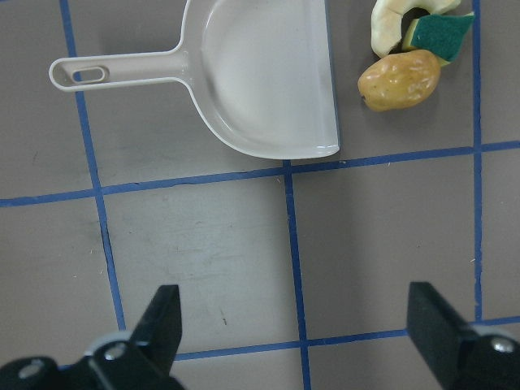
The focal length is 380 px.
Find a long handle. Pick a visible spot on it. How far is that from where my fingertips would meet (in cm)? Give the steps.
Where the fingertips would meet: at (293, 286), depth ≈ 15.9 cm
Long handle: at (119, 72), depth ≈ 37.9 cm
Forward = object depth - fingertip depth = 37.9 - 15.9 = 22.0 cm
Right of the fingertips ≈ -15.8 cm
Down from the fingertips ≈ -16.0 cm
Total distance = √(forward² + right² + down²) = √(22.0² + (-15.8)² + (-16.0)²) = 31.5 cm
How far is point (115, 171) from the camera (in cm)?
46.9
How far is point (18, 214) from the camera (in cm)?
47.6
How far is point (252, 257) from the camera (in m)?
0.491
